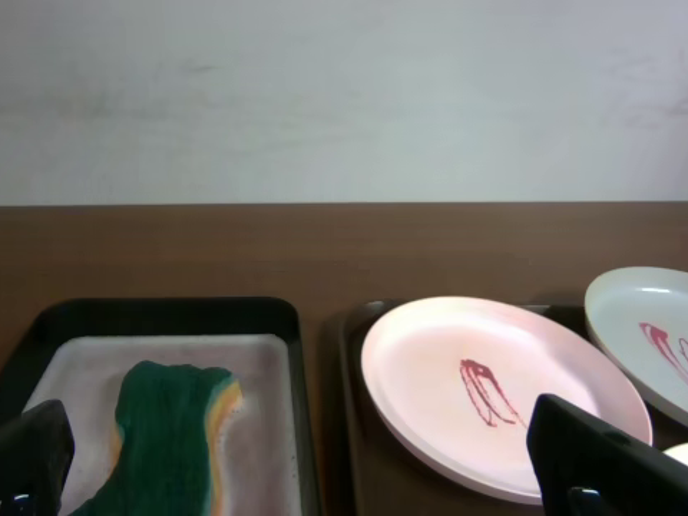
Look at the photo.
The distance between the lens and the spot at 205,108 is 556 millimeters.
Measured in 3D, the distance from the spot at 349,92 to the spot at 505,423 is 424 millimeters.
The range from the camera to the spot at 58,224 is 525 millimeters.
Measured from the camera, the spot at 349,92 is 583 millimeters away.
